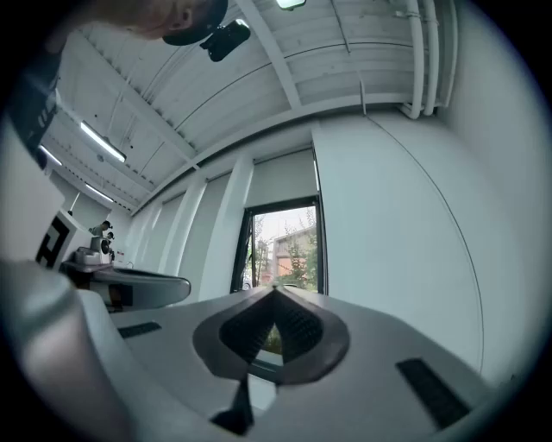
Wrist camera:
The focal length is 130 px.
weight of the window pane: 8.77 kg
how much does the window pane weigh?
the window pane weighs 8.77 kg.
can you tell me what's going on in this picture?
it's a fisheye view from a gripper in a white room, with a dark-framed window ahead, an exposed ceiling with lights above, and part of a person at the top left.
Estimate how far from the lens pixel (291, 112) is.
1.09 meters
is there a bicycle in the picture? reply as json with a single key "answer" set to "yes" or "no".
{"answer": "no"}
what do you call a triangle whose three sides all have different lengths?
a scalene triangle
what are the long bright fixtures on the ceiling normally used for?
they're normally used to light up the room.
